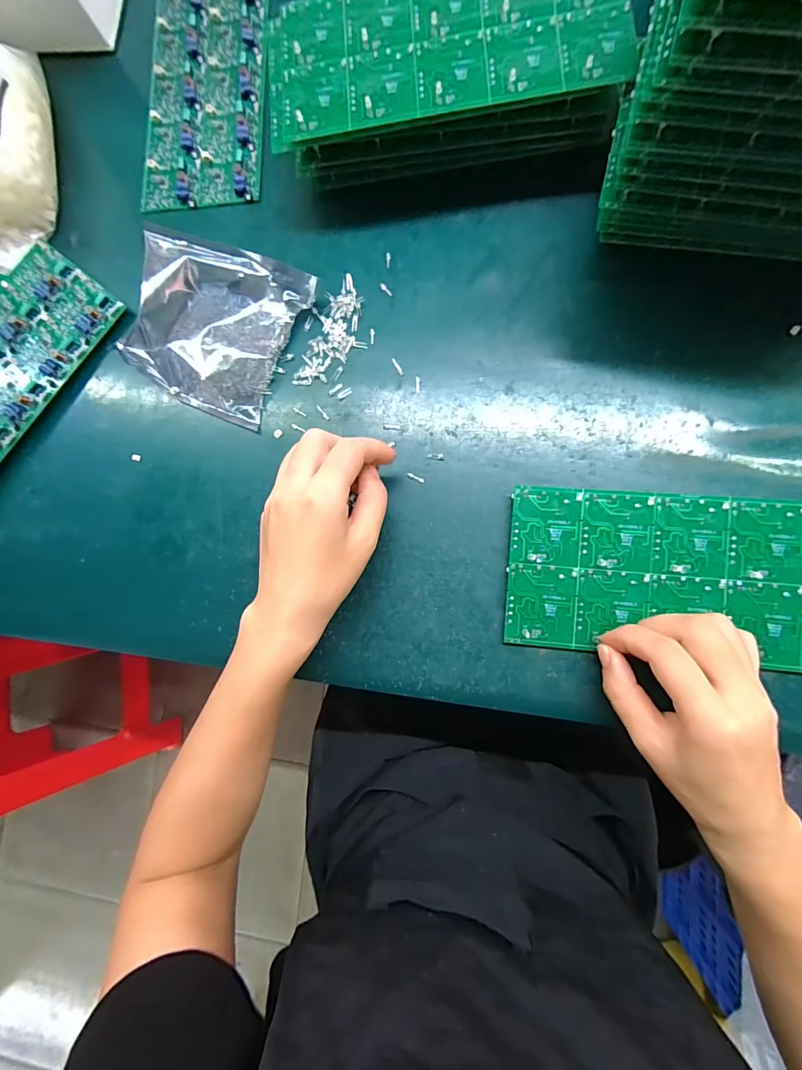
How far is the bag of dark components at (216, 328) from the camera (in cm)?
32.5
